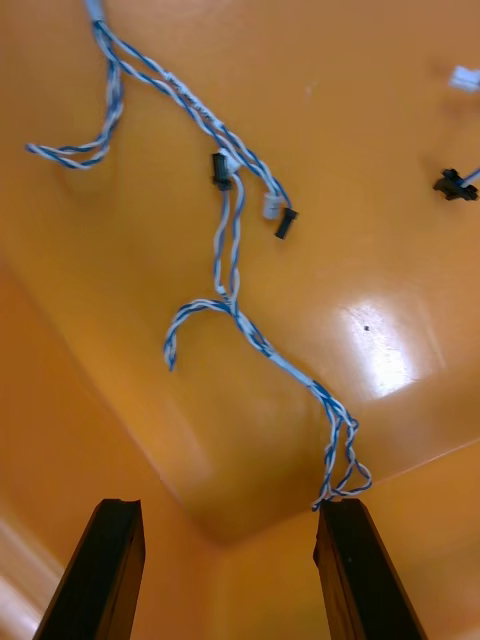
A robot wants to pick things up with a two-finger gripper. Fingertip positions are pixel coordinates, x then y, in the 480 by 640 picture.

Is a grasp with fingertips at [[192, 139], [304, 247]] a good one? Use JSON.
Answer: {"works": true}

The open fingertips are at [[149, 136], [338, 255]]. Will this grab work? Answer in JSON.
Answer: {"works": true}

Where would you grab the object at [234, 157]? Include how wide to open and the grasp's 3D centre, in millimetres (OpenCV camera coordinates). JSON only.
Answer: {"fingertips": [[186, 139], [319, 234]], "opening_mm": 56, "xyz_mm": [8, -46, 137]}

